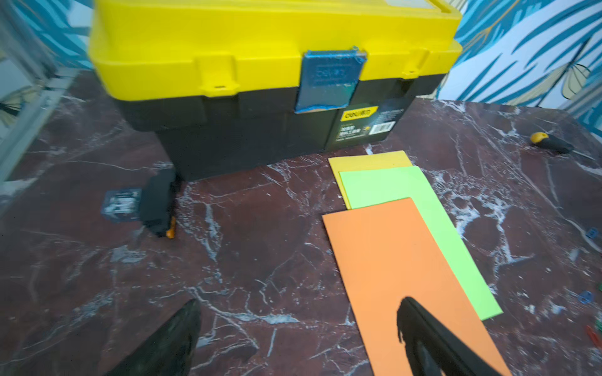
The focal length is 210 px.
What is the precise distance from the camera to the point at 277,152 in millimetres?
282

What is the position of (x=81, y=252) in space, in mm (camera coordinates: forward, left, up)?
(211, 220, -61)

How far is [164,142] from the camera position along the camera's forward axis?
20.0 cm

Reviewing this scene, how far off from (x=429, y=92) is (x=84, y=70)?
1.735ft

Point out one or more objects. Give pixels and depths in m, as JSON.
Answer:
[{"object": "yellow-and-black toolbox", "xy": [260, 64], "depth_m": 0.165}]

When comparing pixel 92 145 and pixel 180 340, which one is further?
pixel 92 145

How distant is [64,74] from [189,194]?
297 millimetres

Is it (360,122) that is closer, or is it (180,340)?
(180,340)

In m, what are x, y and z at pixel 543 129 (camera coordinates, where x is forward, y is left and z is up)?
(0.502, -0.581, 0.129)

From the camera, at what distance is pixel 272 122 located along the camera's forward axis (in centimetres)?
22.6

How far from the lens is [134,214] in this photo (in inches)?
8.75

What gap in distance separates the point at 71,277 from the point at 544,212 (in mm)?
654

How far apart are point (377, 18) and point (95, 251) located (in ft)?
1.119

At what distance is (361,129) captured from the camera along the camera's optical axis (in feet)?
1.027

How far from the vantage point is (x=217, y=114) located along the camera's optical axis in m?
0.189

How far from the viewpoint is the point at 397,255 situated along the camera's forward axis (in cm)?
26.9

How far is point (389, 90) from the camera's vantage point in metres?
0.248

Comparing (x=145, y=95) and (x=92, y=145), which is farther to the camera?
(x=92, y=145)
